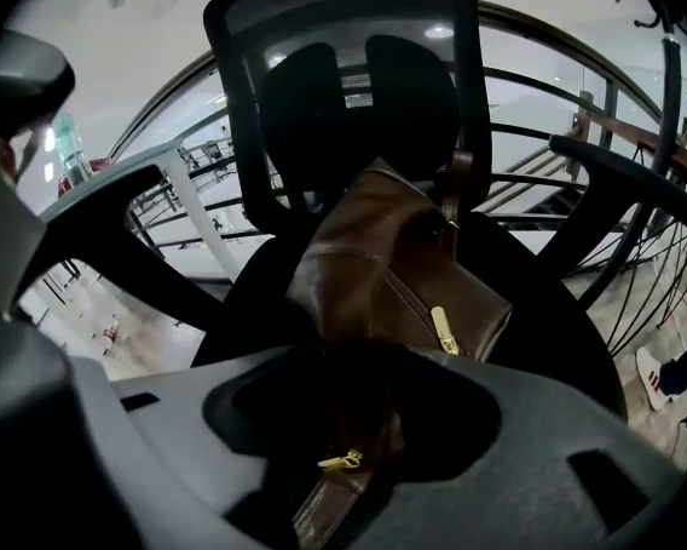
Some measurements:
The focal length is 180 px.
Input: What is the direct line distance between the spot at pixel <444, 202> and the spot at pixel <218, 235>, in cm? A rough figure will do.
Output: Roughly 82 centimeters in a straight line.
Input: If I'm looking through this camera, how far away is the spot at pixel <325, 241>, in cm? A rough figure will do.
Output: Roughly 15 centimeters.
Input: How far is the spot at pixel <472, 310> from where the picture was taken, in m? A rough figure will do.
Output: Estimated at 0.14 meters.
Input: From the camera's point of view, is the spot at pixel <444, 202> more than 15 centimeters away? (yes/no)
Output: Yes
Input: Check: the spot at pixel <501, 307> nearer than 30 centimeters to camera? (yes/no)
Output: Yes
